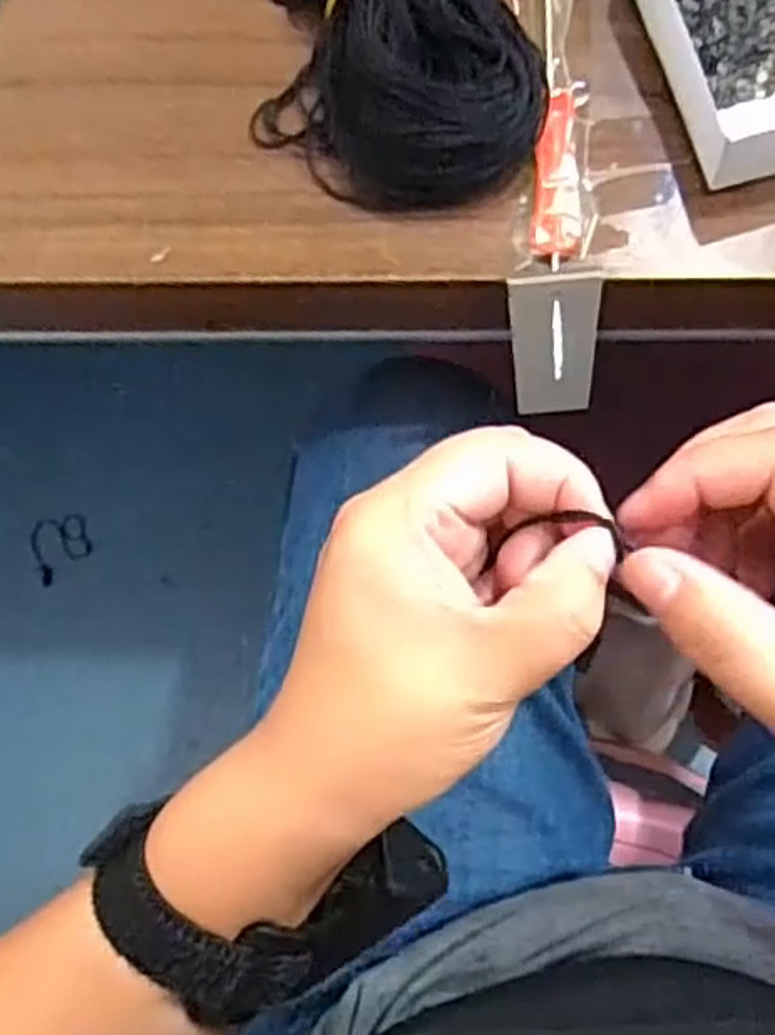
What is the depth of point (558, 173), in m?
0.34
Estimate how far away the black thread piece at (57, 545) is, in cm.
110.1
